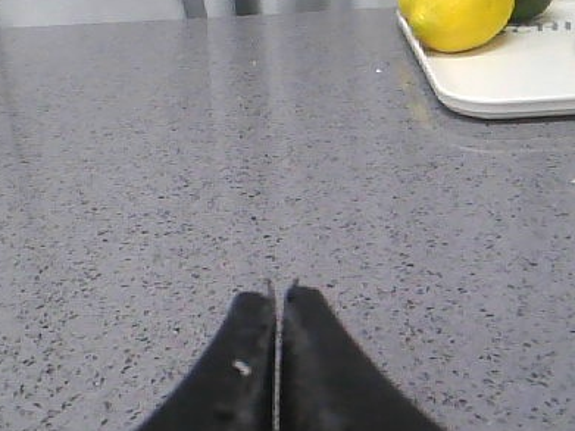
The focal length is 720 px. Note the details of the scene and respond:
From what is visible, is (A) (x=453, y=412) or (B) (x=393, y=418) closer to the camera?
(B) (x=393, y=418)

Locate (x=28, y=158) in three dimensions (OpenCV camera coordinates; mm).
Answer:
(-147, -33, 407)

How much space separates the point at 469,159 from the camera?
1.186ft

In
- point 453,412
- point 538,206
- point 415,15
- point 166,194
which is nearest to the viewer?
point 453,412

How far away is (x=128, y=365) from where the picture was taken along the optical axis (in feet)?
0.79

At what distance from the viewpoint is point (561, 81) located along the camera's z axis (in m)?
0.45

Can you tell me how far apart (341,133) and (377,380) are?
1.063ft

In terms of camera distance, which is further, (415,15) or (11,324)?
(415,15)

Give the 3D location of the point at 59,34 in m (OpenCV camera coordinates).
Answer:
(-0.216, -0.171, 0.672)

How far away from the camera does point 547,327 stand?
0.797ft

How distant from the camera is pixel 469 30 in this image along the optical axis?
1.618ft

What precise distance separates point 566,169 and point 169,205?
18.9 centimetres

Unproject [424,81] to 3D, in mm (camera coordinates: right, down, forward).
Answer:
(91, -89, 475)

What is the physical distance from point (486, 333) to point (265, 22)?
476 mm

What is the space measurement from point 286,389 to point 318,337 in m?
0.01

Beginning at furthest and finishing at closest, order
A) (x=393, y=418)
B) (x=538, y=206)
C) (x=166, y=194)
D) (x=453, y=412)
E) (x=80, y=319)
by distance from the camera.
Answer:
(x=166, y=194) > (x=538, y=206) > (x=80, y=319) > (x=453, y=412) > (x=393, y=418)

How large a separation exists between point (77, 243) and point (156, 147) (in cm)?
10.6

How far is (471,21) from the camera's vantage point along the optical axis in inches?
19.28

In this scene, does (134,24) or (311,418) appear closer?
(311,418)

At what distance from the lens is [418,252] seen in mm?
288

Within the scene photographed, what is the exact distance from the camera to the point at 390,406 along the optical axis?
0.270 ft

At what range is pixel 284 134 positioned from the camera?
16.14 inches

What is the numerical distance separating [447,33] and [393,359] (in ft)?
1.05
